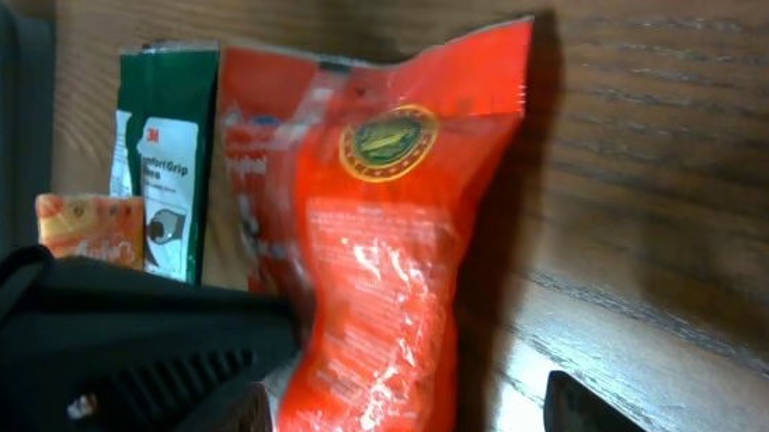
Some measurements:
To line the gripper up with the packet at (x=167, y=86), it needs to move 5.4 inches left.
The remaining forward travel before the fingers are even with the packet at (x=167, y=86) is 8.3 inches.
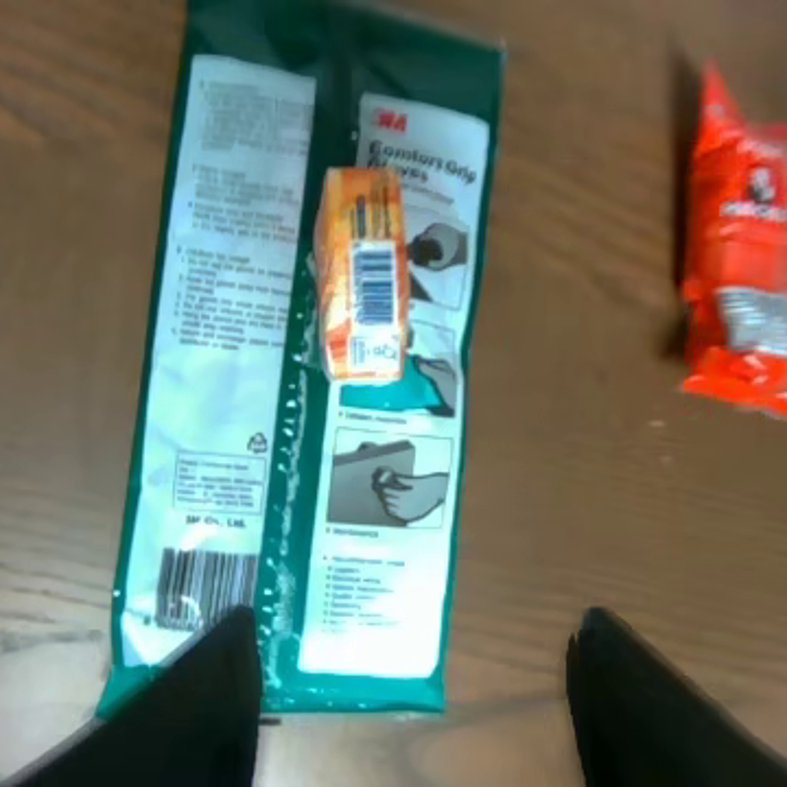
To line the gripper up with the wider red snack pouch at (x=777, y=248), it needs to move 6.6 inches right.
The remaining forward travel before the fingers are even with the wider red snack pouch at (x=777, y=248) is 9.7 inches.
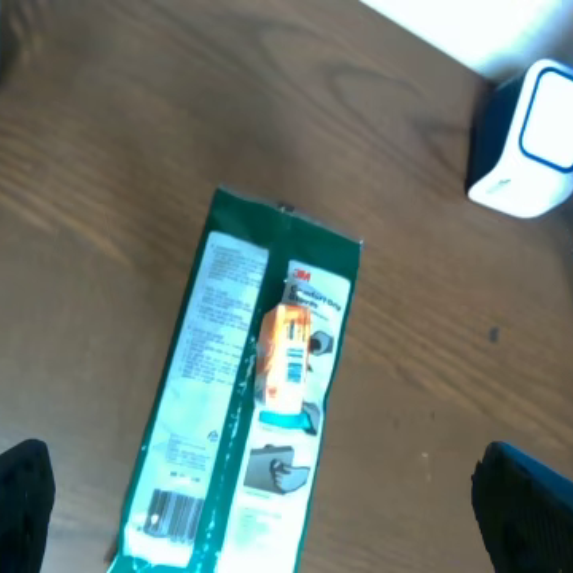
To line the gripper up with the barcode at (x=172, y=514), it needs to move 2.3 inches left.
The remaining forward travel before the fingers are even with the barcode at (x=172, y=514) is 7.1 inches.
